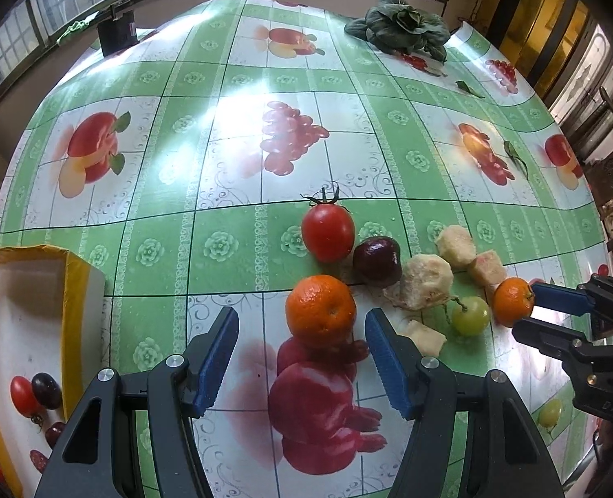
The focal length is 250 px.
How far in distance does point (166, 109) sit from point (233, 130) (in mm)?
81

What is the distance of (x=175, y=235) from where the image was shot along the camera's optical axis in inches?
5.99

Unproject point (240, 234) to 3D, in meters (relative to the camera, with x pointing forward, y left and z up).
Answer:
(0.155, 0.042, 0.010)

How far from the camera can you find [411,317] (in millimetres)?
141

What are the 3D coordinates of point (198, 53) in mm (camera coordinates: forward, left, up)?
(209, 126, 231)

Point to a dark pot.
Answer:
[116, 31]

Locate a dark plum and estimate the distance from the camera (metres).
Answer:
(376, 258), 0.131 metres

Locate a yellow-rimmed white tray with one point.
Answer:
(2,313)

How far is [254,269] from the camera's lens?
0.482 ft

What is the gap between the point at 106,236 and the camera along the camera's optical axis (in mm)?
148

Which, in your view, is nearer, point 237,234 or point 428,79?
point 237,234

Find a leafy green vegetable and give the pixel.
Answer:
[402, 21]

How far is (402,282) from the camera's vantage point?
136mm

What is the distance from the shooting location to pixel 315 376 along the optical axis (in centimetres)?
12.5

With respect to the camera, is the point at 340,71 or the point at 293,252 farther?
the point at 340,71

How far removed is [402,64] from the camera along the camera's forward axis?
0.276 m

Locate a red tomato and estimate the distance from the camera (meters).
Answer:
(328, 231), 0.132 meters

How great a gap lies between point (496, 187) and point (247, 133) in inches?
9.49

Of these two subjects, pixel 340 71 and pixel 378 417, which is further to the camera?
pixel 340 71

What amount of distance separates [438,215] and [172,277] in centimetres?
19.1

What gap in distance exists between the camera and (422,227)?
165 millimetres

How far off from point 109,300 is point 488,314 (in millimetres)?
249
